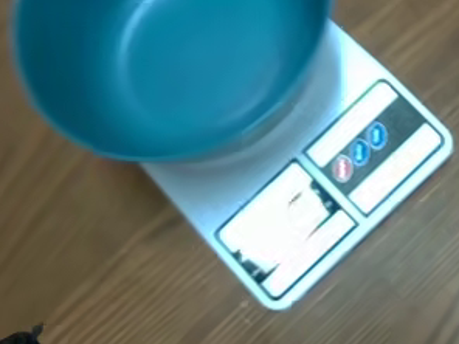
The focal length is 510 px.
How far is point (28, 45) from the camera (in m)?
0.261
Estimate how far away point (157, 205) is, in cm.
33.4
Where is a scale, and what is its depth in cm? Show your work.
Pixel: (282, 200)
Edges: (208, 242), (397, 81)
Size in the image = sqrt((397 - 208)**2 + (242 - 81)**2) = 248 px
Physical size ~ 15.0 cm
Distance from the camera = focal length * physical size / size in the image = 510 * 15.0 / 248 = 30.8 cm
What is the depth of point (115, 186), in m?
0.341
